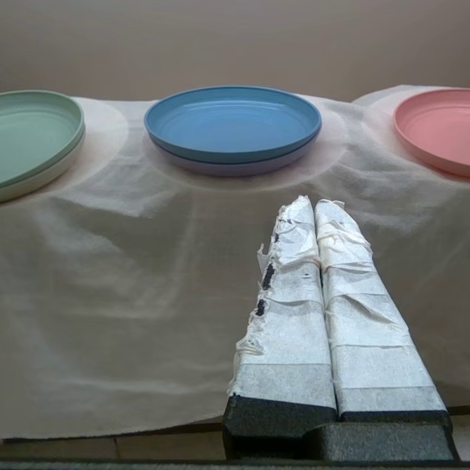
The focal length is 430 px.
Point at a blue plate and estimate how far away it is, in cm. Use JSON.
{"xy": [220, 125], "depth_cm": 49.2}
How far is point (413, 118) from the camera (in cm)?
52.7
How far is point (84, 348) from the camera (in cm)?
42.0
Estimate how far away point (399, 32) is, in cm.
64.1
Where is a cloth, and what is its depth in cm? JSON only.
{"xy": [66, 296], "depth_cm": 40.7}
